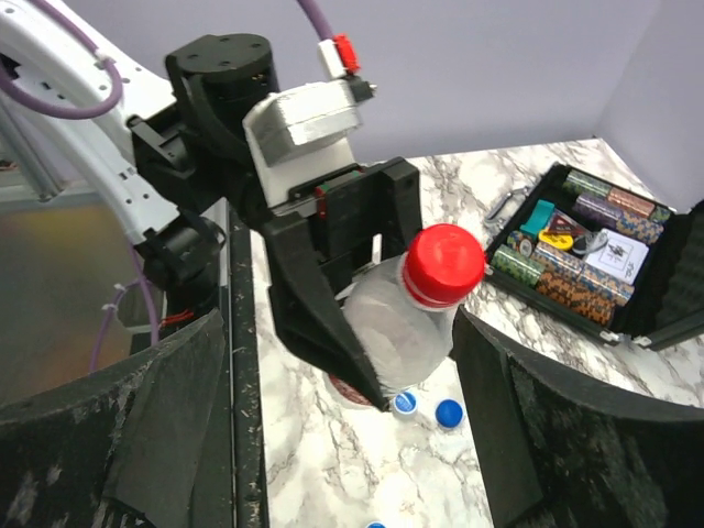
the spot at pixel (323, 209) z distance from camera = 9.6 in
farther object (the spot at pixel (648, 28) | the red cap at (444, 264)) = The spot at pixel (648, 28)
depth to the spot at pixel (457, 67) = 28.7 in
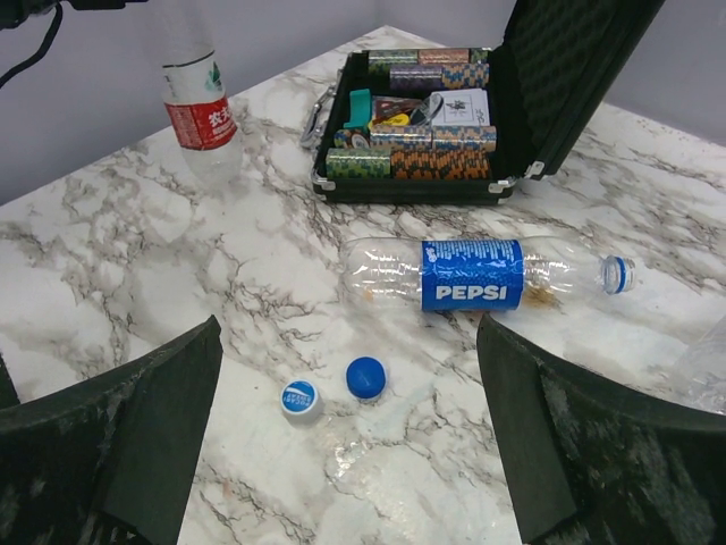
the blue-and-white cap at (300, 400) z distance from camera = 12.8 in
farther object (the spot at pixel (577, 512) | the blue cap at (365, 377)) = The blue cap at (365, 377)
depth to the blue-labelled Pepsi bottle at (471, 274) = 13.4 in
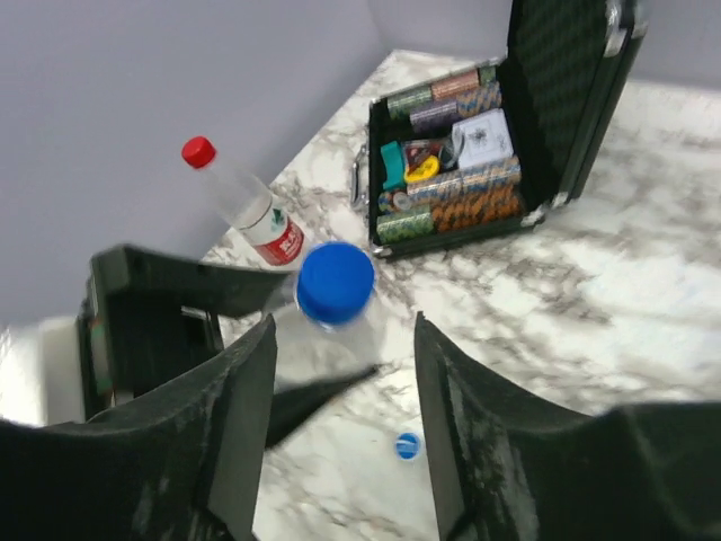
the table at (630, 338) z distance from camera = 16.3 in
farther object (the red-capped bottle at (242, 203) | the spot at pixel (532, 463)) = The red-capped bottle at (242, 203)
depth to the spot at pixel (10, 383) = 5.0 in
